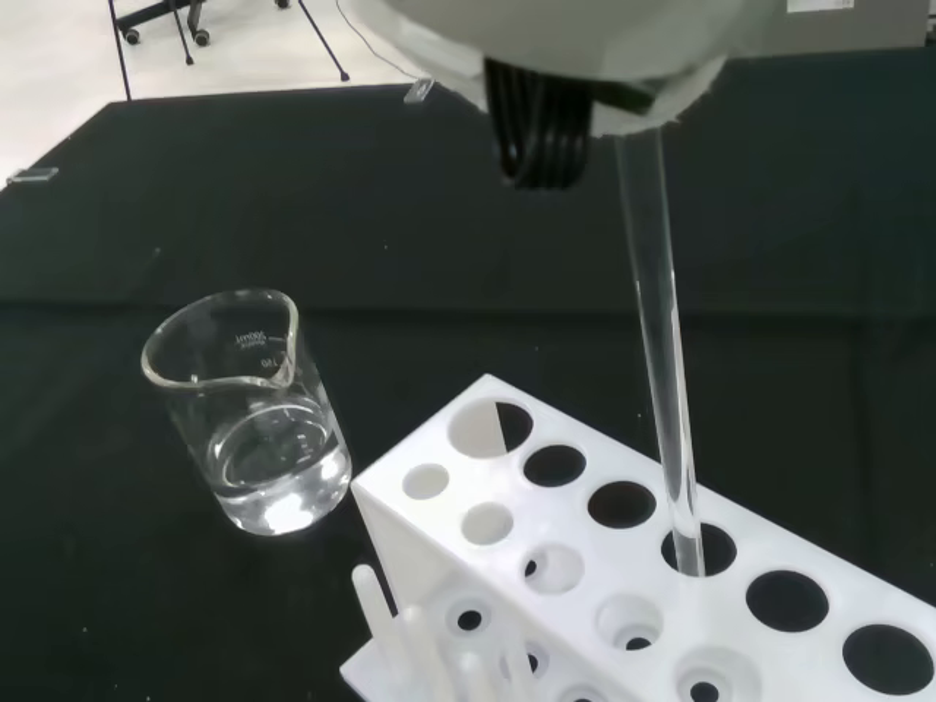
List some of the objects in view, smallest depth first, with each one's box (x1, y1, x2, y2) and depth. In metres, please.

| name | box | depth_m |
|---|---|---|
| white test tube rack | [341, 376, 936, 702] | 0.279 |
| clear glass beaker | [142, 290, 351, 535] | 0.431 |

